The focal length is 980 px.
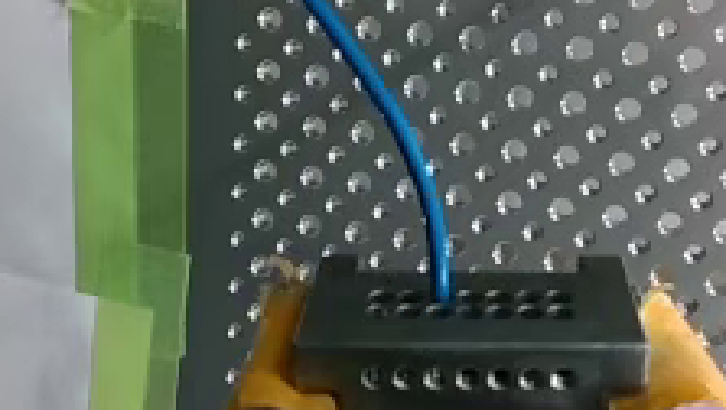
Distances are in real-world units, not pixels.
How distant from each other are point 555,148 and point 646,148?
3.3 centimetres

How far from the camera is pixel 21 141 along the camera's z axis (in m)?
0.429

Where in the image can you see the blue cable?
(363, 69)

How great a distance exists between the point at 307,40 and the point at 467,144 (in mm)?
73

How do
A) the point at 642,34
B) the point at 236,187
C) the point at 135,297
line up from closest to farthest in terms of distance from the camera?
1. the point at 642,34
2. the point at 236,187
3. the point at 135,297

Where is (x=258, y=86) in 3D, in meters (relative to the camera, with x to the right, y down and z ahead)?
(-0.041, -0.047, 0.389)

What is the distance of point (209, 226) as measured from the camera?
40.9 centimetres

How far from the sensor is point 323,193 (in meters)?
0.391

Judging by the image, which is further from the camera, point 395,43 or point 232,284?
point 232,284

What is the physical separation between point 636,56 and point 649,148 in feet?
0.109

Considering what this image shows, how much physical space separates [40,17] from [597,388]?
1.170 feet

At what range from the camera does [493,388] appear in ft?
0.354

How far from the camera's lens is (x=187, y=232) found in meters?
0.413

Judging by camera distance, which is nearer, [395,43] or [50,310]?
[395,43]

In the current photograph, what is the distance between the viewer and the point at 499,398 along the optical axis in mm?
108

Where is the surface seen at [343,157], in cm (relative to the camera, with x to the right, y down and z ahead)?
(-0.8, -1.8, 38.5)

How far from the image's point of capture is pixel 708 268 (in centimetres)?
35.0

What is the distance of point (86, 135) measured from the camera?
41.8 centimetres

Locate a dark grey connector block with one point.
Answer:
(470,310)
